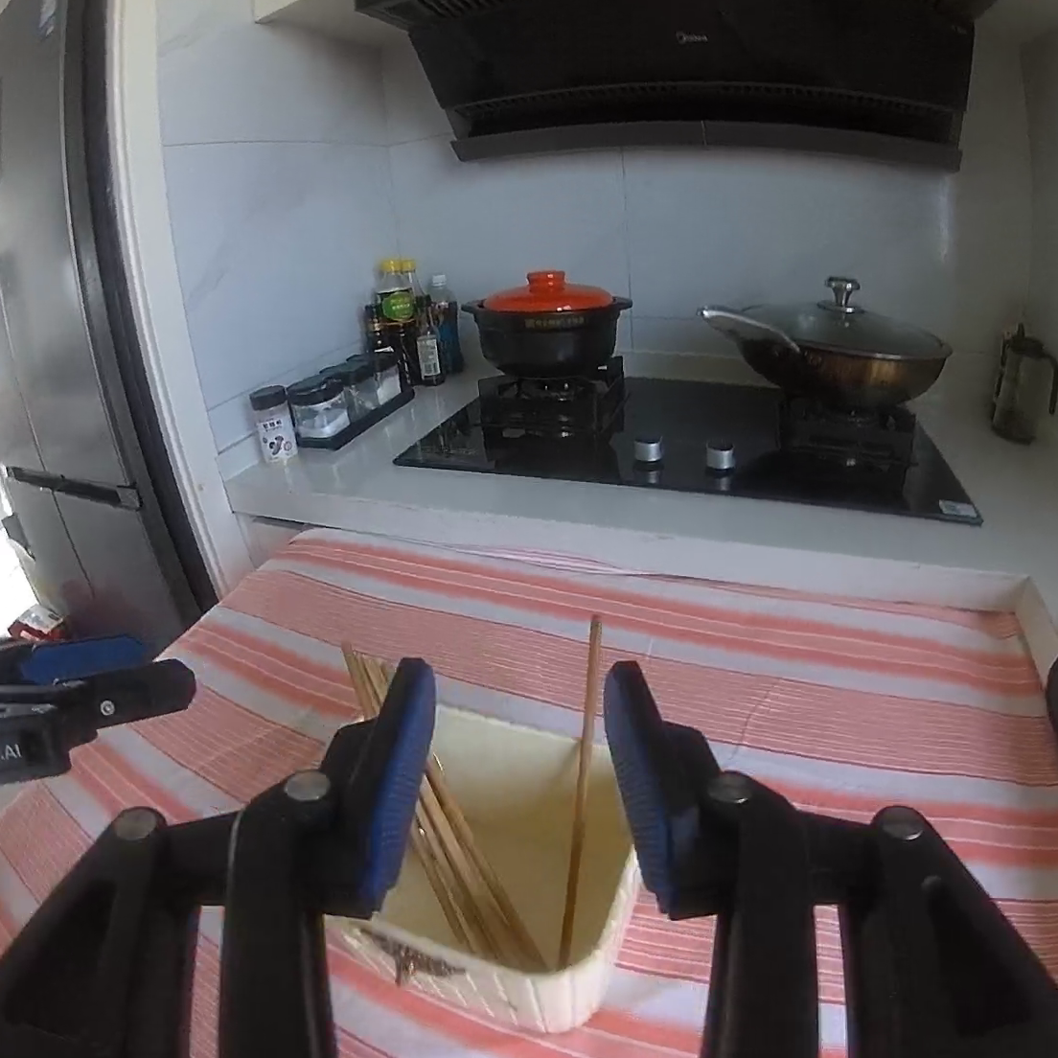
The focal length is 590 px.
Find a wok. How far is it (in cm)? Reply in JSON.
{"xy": [841, 355], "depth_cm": 57.6}
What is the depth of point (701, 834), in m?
0.07
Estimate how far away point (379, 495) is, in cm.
69.9
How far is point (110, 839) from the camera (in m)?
0.06
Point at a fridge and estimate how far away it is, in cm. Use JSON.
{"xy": [96, 523], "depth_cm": 94.0}
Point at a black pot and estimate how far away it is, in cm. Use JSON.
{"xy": [564, 341], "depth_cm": 77.8}
